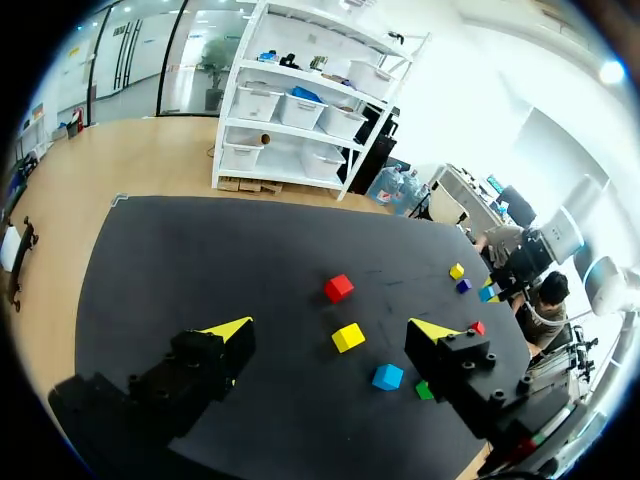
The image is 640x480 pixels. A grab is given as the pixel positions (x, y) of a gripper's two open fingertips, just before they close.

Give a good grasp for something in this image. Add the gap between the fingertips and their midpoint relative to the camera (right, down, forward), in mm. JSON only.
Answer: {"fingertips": [[336, 317], [355, 362]], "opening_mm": 75, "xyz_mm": [24, 140, 286]}

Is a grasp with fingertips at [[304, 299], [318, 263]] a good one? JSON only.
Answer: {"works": false, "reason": "misses"}

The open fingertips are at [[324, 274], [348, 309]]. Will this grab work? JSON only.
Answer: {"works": true}

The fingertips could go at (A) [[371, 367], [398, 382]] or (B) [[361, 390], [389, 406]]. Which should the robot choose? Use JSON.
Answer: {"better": "A", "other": "misses"}

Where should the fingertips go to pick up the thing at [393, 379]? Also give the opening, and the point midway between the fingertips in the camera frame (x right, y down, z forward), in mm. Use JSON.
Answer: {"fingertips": [[376, 397], [391, 362]], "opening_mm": 65, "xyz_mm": [82, 202, 260]}

